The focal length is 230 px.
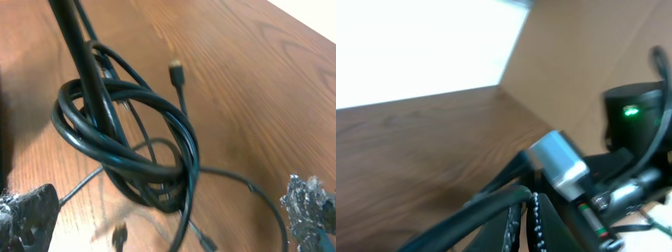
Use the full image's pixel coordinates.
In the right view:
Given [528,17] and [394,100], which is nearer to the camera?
[394,100]

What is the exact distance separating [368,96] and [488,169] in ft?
1.258

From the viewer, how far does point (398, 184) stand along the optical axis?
506mm

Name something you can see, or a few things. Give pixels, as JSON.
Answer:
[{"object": "thick black cable", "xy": [475, 217]}]

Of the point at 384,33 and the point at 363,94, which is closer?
the point at 384,33

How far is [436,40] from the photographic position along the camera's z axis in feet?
2.288

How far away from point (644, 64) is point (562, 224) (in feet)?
2.648

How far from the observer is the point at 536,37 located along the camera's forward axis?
3.009ft

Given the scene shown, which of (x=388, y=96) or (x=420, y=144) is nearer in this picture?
(x=420, y=144)

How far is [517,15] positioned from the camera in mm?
895

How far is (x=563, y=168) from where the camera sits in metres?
0.152

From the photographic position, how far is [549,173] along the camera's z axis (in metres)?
0.159

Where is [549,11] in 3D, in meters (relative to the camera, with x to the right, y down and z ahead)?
(0.175, -0.440, 0.858)

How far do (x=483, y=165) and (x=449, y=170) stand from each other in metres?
0.096

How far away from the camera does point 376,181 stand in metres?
0.495

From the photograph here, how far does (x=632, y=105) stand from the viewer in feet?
0.618

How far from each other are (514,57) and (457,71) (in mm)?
286

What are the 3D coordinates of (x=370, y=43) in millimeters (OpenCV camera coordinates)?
(-318, -197, 573)
